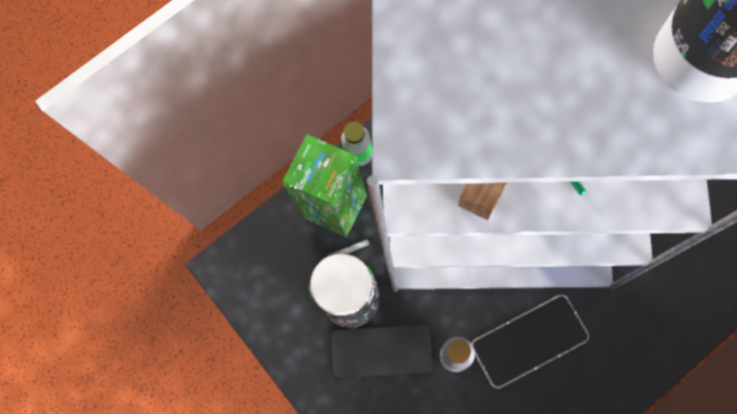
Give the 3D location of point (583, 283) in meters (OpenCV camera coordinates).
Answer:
(0.318, 0.114, 1.040)

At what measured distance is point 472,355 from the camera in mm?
946

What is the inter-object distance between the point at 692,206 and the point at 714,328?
16.32 inches

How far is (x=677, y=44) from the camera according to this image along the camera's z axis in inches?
19.64

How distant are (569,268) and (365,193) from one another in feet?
1.070

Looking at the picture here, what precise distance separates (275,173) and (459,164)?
51.99 inches

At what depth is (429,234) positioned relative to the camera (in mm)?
707

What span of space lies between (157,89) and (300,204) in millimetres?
369

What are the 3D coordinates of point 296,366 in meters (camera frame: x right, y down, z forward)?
(-0.107, 0.236, 1.047)

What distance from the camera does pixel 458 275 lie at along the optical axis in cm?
105.6

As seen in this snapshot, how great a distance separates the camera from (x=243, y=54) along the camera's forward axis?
4.213 feet

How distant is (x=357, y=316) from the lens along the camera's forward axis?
94.5 centimetres

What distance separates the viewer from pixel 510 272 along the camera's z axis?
41.39 inches

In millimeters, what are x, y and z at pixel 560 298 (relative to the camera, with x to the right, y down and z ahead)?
(283, 135, 1038)

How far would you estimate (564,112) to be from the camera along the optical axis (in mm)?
537

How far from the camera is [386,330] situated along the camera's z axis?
3.423ft
